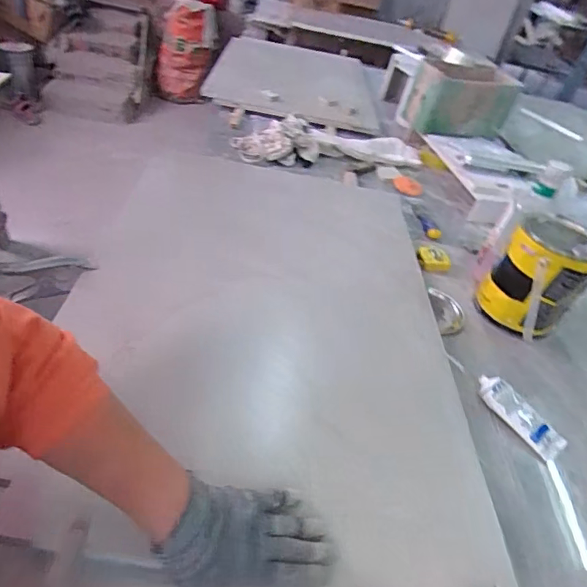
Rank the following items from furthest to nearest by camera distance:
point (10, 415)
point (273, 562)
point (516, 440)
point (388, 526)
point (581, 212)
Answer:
point (581, 212)
point (516, 440)
point (388, 526)
point (273, 562)
point (10, 415)

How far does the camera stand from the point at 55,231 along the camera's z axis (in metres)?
2.13

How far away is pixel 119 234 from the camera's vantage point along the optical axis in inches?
89.95

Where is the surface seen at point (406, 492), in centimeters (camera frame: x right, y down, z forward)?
(12.8, 22.9, 53.0)

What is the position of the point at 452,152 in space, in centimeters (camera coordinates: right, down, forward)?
(42.1, -37.6, 129.1)

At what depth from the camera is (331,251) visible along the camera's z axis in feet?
2.72

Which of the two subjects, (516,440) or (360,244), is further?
(360,244)

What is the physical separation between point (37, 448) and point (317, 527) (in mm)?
282

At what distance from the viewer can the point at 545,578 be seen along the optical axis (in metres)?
0.52

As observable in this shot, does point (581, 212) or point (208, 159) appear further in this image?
point (581, 212)

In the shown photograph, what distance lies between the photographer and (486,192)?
3.685ft

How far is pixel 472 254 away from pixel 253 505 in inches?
30.64

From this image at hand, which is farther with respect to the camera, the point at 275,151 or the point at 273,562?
the point at 275,151

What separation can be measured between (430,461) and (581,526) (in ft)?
0.66

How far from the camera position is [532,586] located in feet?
1.66

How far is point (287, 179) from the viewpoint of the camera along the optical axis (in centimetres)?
104.2

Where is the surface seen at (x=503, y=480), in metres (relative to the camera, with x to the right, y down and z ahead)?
(0.271, 0.245, 0.615)

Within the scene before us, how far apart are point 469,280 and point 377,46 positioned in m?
1.99

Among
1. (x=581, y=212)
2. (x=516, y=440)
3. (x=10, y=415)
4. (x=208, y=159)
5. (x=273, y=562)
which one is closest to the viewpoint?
(x=10, y=415)

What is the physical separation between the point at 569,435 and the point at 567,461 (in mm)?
61

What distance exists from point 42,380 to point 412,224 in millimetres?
906

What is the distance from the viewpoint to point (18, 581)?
0.97 metres

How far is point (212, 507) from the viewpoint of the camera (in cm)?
40.2
